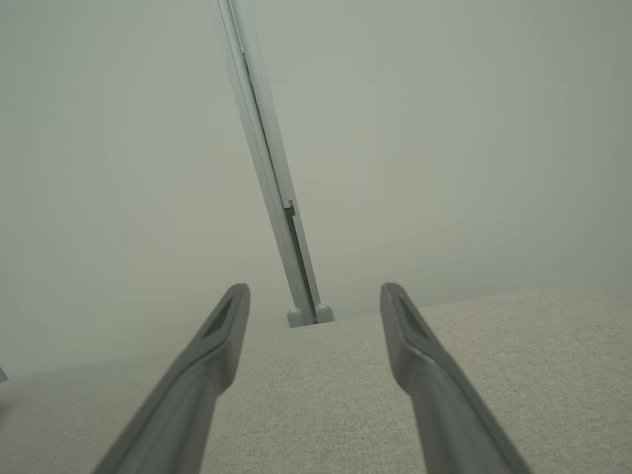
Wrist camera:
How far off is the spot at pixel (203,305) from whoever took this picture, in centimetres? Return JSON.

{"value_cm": 81.9}

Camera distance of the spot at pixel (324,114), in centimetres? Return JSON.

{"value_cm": 67.4}

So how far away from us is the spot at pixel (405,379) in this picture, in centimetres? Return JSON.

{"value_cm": 8.1}

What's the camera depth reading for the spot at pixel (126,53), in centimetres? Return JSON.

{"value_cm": 66.3}

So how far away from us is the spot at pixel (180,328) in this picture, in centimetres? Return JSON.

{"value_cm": 84.5}

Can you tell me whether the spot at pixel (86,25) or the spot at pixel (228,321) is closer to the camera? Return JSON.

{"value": "spot at pixel (228,321)"}

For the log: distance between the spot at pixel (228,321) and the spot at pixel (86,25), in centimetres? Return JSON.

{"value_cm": 84.0}

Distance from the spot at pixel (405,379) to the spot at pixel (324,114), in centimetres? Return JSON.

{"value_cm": 65.6}

